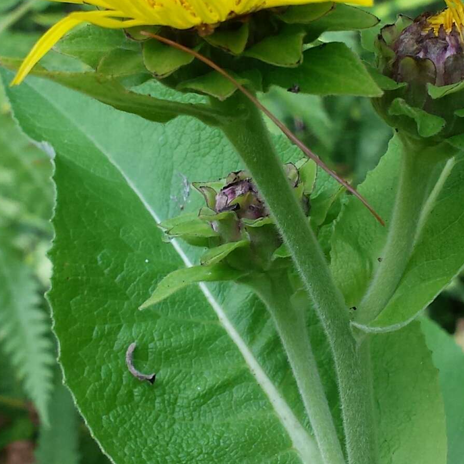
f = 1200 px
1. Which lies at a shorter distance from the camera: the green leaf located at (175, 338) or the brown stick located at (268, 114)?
I'd say the brown stick.
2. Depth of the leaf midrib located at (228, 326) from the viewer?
Approximately 22.8 centimeters.
